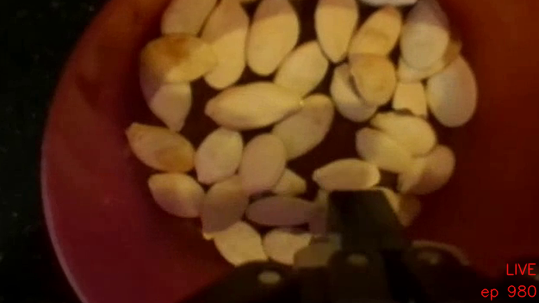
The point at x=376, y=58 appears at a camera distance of 16.3 cm.
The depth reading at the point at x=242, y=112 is 16.1 cm.
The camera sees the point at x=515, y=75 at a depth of 15.8 cm.
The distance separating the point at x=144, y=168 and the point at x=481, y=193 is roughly 9.1 cm.
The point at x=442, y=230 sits 17.9 cm from the camera.
